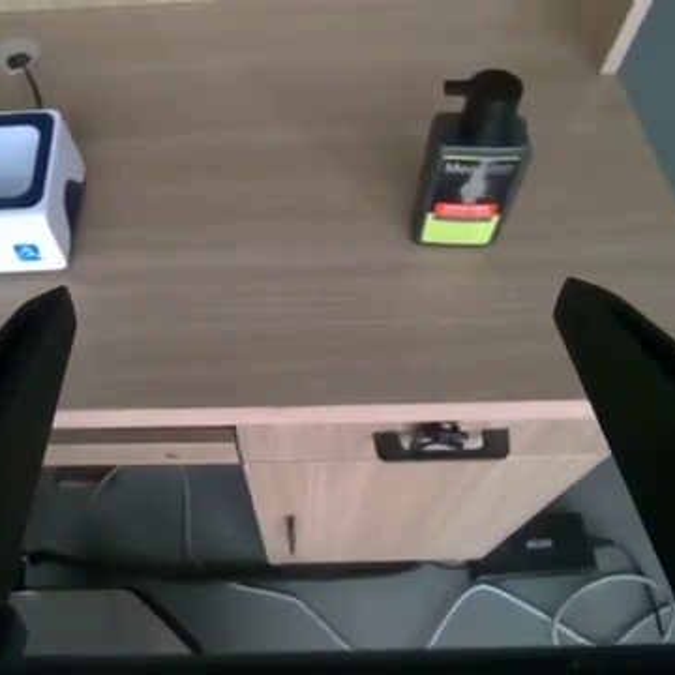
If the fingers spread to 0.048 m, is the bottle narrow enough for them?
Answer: Nope
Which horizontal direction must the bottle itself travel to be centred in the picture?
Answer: left
